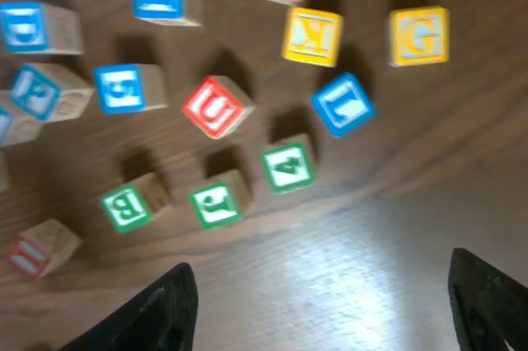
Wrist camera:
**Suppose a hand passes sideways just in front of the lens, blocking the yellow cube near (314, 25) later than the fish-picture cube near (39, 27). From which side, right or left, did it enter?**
Left

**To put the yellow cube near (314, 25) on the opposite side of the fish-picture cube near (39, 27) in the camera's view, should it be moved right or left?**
Left

